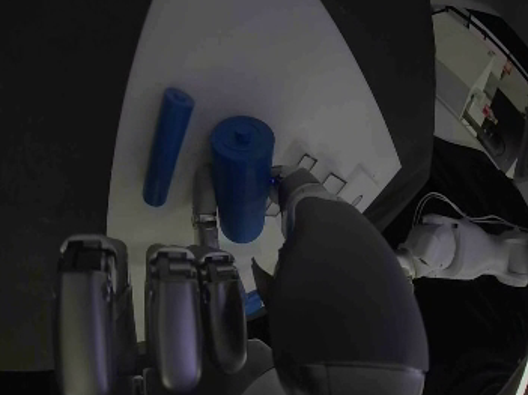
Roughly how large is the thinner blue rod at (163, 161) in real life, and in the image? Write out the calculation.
Actual span ≈ 5.5 cm
Opposite edges: (152, 206), (181, 90)
Apparent span = √((181 - 152)² + (206 - 90)²) = 120 px
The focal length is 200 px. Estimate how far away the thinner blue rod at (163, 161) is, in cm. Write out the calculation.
Depth = focal length · actual span / apparent span = 200 · 5.5 / 120 = 9.2 cm
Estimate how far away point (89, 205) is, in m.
0.104
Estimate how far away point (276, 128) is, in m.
0.130
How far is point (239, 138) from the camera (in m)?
0.101
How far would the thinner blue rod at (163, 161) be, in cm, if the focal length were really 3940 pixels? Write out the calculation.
Depth = focal length · actual span / apparent span = 3940 · 5.5 / 120 = 180.6 cm
